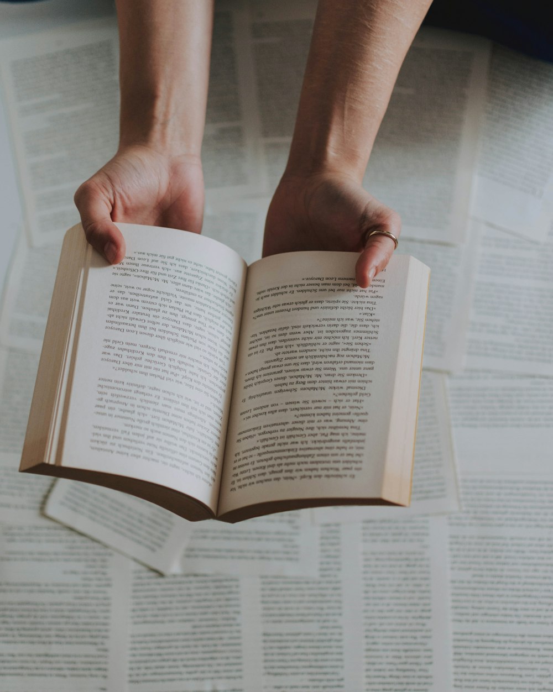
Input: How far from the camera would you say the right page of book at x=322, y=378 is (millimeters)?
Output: Around 623 mm.
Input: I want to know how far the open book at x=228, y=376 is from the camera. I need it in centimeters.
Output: It's 65.2 cm away.
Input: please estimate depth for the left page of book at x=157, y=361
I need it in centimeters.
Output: The left page of book at x=157, y=361 sits about 62.0 cm away.
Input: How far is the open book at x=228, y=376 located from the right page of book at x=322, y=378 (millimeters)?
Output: Around 68 mm.
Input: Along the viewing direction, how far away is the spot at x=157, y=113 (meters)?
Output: Approximately 0.754 m.
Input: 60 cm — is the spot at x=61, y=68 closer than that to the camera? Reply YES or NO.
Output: NO
